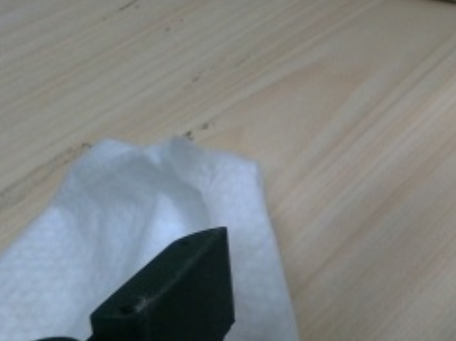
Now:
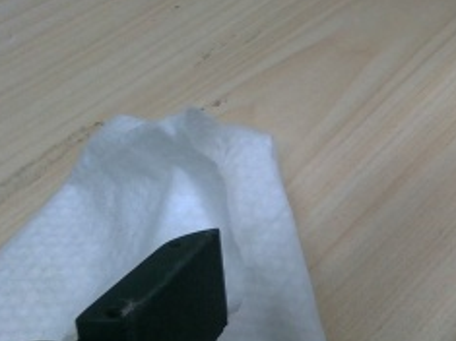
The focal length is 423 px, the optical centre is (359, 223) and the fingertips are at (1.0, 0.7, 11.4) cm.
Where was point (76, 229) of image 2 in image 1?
[59, 252]
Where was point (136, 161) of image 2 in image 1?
[121, 187]
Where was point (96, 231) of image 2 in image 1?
[79, 255]
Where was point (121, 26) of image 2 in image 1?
[112, 46]
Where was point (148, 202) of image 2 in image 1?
[132, 227]
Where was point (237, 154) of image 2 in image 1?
[222, 180]
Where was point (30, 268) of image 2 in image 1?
[10, 292]
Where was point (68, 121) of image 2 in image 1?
[55, 141]
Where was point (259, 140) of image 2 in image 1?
[244, 167]
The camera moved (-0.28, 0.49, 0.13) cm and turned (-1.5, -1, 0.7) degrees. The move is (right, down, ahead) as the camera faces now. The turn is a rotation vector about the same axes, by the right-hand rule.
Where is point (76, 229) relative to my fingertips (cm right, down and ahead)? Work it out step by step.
In image 1: (59, 252)
Lens distortion: small
Corrected for the turn = (59, 252) rotated by (1.5, 1, -0.7) degrees = (71, 244)
Shift in y = 244 - 229 = 15 px
Pixels from centre = 244 - 223 = 21 px
Depth = (focal length * move down - pixels from centre * move ahead) / shift = (423 * 0.49 - 21 * 0.13) / 15 = (207.27 - 2.73) / 15 = 204.54 / 15 = 13.6 cm
Right of the camera = (x - centre x) * depth / focal length = (76 - 359) * 13.6 / 423 = -9.1 cm
Down from the camera = (y - centre y) * depth / focal length = (229 - 223) * 13.6 / 423 = 0.2 cm
Offset = (right, down, depth) - fingertips = (-9.1, 0.2, 13.6) - (1.0, 0.7, 11.4) = (-10.1, -0.5, 2.2) cm
Between the fingers? no
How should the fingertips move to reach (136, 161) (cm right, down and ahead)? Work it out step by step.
In image 1: (121, 187)
Lens distortion: small
Corrected for the turn = (121, 187) rotated by (1.5, 1, -0.7) degrees = (130, 179)
Shift in y = 179 - 161 = 18 px
Pixels from centre = 179 - 223 = -44 px
Depth = (focal length * move down - pixels from centre * move ahead) / shift = (423 * 0.49 - (-44) * 0.13) / 18 = (207.27 - (-5.72)) / 18 = 212.99 / 18 = 11.8 cm
Right of the camera = (x - centre x) * depth / focal length = (136 - 359) * 11.8 / 423 = -6.2 cm
Down from the camera = (y - centre y) * depth / focal length = (161 - 223) * 11.8 / 423 = -1.7 cm
Offset = (right, down, depth) - fingertips = (-6.2, -1.7, 11.8) - (1.0, 0.7, 11.4) = (-7.2, -2.4, 0.4) cm
Between the fingers? no
